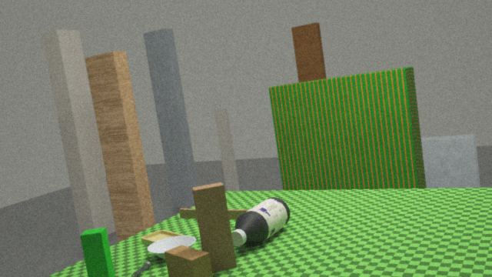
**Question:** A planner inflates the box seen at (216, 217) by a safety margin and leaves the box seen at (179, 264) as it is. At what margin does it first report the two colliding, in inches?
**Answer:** 0.3 inches

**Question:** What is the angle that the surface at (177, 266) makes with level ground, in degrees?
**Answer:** 90 degrees

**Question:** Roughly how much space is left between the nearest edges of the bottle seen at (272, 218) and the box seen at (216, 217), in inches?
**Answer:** 1.2 inches

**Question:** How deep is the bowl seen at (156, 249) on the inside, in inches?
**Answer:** 0.9 inches

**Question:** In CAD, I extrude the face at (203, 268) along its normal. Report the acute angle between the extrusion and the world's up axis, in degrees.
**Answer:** 90 degrees

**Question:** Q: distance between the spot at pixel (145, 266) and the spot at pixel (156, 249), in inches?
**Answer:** 3.1 inches

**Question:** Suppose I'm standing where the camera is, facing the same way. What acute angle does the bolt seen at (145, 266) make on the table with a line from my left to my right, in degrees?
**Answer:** 70 degrees

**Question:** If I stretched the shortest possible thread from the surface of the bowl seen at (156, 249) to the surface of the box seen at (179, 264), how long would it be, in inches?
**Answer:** 1.8 inches

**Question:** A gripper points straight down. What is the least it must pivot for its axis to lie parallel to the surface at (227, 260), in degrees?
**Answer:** 0 degrees

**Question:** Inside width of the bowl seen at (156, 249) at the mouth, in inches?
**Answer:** 3.7 inches

